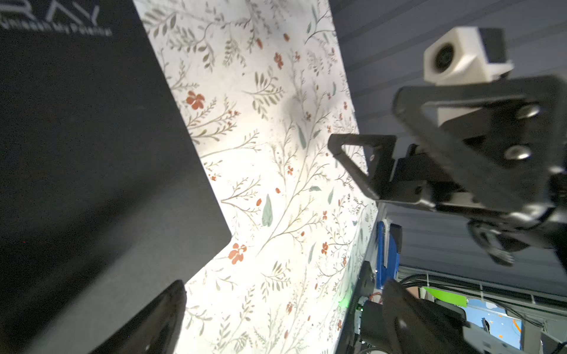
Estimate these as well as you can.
Say the depth of the spot at (170, 258). [inches] A rough figure will do.
=> 5 inches
Say the depth of the spot at (281, 135). [inches] A rough figure will do.
=> 9 inches
Say the depth of the spot at (169, 132). [inches] A rough figure will do.
=> 6 inches
Say the depth of the spot at (439, 78). [inches] A rough figure will do.
=> 7 inches
Say the depth of the spot at (374, 57). [inches] A rough figure will do.
=> 17 inches
Say the depth of the spot at (340, 253). [inches] A rough figure will do.
=> 13 inches
From the camera, how far is the spot at (475, 132), in inches? A rough figure will do.
=> 5 inches
Calculate the distance from the spot at (170, 258) to the spot at (281, 135). [inches] A rough figure will do.
=> 6 inches
